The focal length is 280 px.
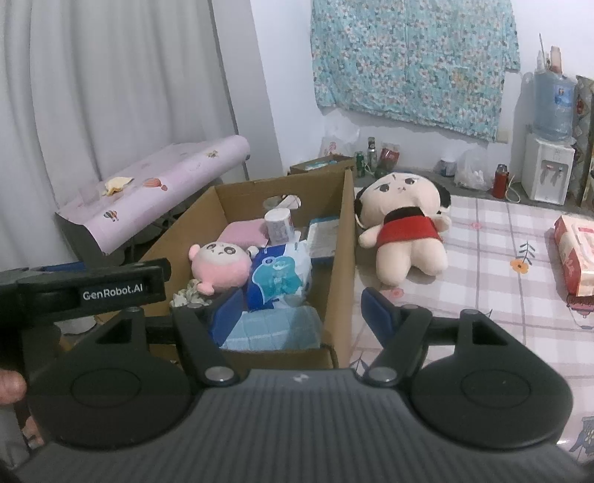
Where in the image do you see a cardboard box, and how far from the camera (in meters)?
(343, 238), 0.302 meters

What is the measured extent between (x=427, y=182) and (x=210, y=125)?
1304mm

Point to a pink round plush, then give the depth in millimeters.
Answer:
[219, 266], 399 millimeters

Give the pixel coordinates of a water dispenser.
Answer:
(546, 171)

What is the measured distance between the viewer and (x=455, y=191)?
4.533 ft

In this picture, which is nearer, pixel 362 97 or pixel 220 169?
pixel 220 169

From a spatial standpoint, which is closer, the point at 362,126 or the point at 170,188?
the point at 170,188

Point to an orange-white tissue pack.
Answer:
(575, 256)

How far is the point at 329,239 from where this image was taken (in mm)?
473

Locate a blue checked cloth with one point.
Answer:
(275, 329)

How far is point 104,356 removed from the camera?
0.052 metres

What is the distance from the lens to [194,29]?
1122mm

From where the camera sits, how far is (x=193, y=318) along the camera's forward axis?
8.2cm

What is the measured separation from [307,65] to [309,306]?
1.699m

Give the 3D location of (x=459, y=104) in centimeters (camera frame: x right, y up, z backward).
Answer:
(93.2, 73.2, -132.6)

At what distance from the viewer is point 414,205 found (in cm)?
39.0

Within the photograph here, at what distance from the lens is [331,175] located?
51.1cm

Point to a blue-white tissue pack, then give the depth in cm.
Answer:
[278,277], 37.9 cm

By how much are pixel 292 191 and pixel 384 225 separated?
215mm

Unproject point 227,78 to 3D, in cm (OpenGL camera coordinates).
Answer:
(-43.2, 86.6, -138.4)

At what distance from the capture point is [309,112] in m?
1.682

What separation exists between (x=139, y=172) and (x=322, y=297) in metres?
0.981

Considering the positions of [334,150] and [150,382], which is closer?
[150,382]
